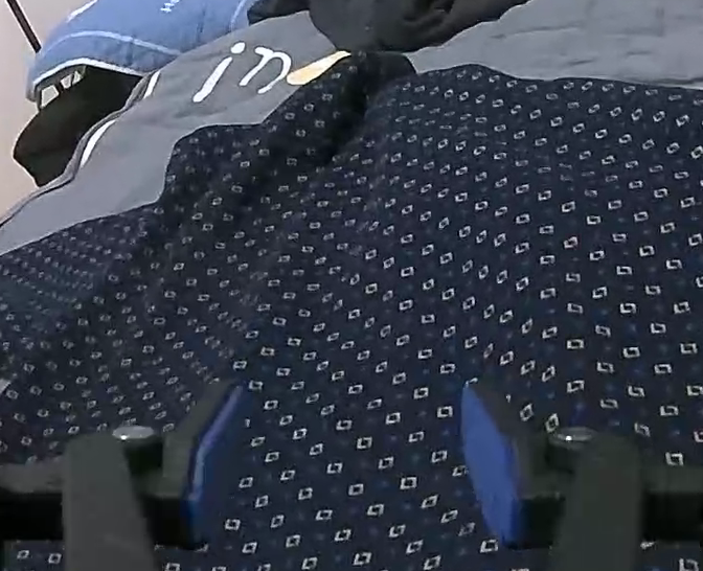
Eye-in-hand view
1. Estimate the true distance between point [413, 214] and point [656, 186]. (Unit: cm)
10.7 centimetres
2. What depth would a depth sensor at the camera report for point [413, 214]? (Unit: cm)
33.8 centimetres
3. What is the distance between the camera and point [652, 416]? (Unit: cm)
21.5 centimetres
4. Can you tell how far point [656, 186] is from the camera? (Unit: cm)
27.7 centimetres
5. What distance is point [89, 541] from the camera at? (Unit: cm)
7.2 centimetres
